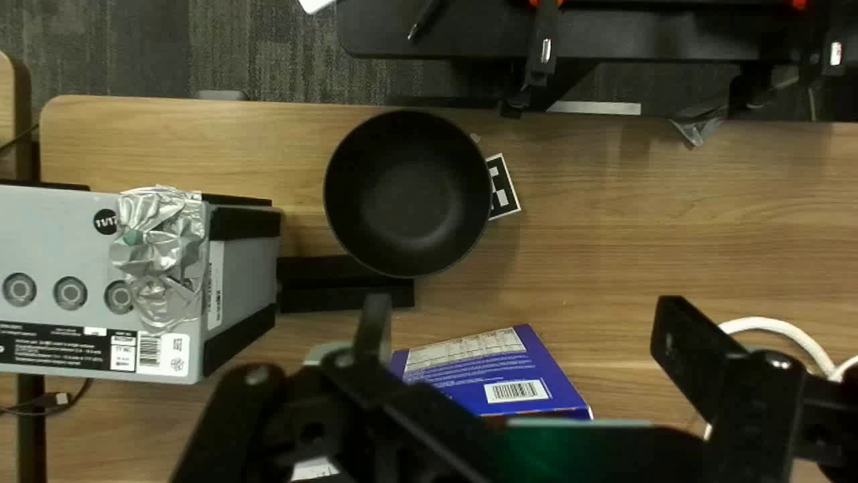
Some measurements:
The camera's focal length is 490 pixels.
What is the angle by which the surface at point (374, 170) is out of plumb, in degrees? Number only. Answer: 57
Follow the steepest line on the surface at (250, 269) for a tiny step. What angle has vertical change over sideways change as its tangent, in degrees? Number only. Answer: 89
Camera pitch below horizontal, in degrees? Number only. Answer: 87
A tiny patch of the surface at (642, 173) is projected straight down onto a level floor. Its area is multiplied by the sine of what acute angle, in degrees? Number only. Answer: 90
